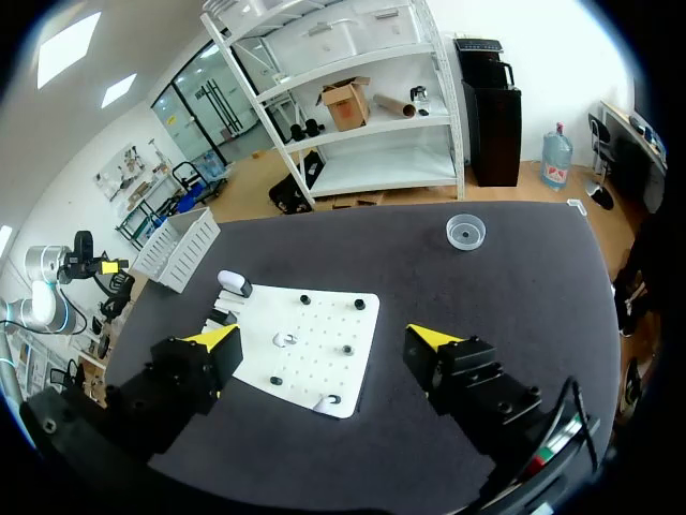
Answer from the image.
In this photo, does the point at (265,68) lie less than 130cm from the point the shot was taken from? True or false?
false
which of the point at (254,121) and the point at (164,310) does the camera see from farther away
the point at (254,121)
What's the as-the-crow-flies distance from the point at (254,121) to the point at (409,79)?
roughly 286cm
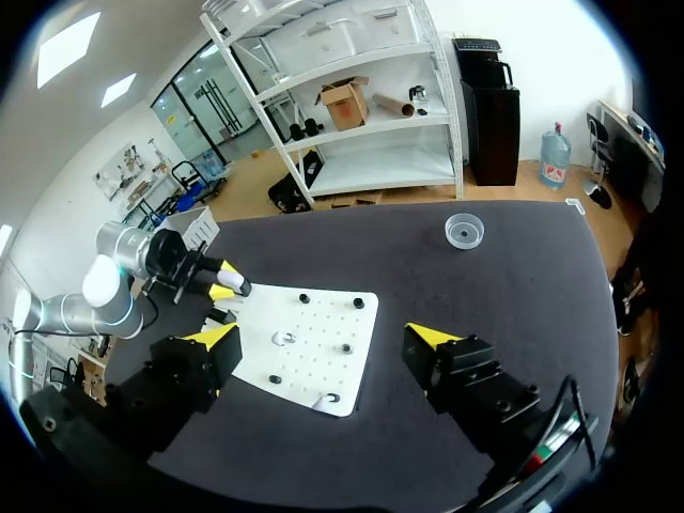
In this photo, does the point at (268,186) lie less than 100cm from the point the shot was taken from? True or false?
false
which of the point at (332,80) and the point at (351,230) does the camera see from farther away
the point at (332,80)
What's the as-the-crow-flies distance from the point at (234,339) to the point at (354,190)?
roughly 158cm
